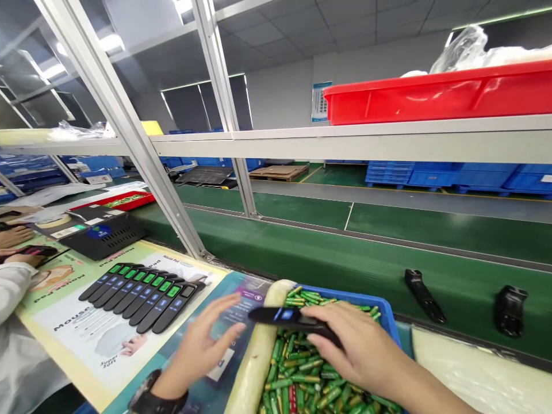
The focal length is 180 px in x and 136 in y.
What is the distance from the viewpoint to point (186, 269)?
0.589 m

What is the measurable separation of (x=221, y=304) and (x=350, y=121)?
1.494 ft

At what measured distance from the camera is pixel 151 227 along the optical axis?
34.01 inches

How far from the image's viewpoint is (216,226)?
0.841 meters

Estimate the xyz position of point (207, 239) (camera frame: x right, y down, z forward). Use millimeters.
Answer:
(-284, 177, 746)

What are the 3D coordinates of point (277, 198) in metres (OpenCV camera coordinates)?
(0.012, -0.074, 1.144)

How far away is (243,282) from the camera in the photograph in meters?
0.527

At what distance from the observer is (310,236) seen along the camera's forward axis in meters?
0.717

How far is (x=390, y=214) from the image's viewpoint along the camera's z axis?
0.957 metres

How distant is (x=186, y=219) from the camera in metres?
0.531

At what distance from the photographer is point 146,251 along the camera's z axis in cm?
69.5

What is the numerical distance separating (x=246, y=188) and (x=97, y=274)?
657mm

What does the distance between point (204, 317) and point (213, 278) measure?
0.268 meters

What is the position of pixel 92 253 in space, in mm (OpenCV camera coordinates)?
(-660, 223, 640)

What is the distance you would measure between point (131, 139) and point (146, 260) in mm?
554

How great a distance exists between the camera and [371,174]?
285.4cm

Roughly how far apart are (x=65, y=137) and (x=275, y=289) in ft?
3.905

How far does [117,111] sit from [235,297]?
0.510 meters
